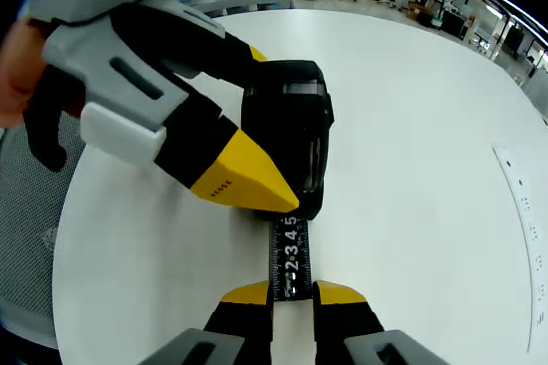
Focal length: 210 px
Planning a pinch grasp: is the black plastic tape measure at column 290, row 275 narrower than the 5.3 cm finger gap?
Yes.
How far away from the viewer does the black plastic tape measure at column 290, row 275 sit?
I'd estimate 11.3 cm.
